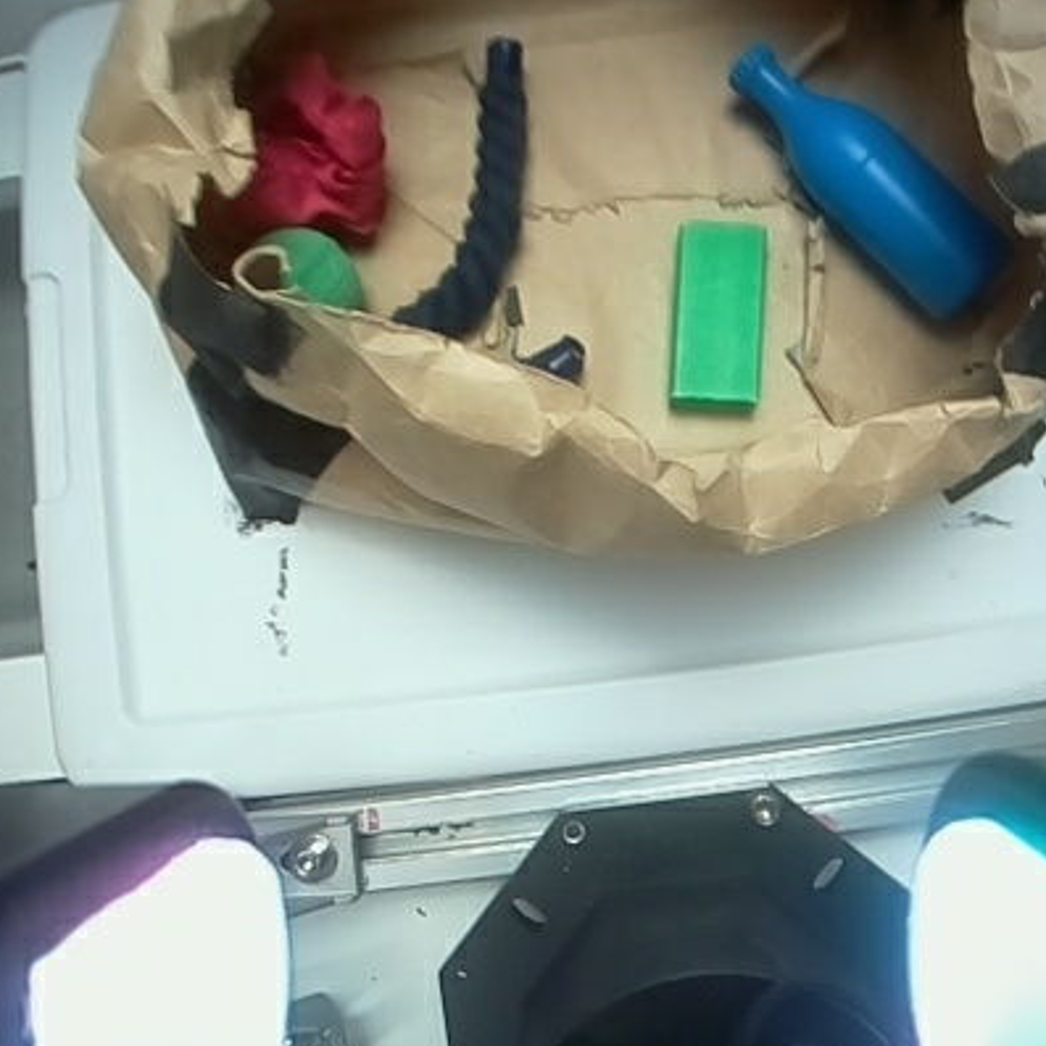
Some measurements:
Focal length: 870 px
From the camera's view, compared with the block @ x=720, y=314, is the bottle right or left?
right
With fingers that open to 5.4 centimetres, is the block @ x=720, y=314 narrow enough for the gripper to close around it? Yes or no?
yes
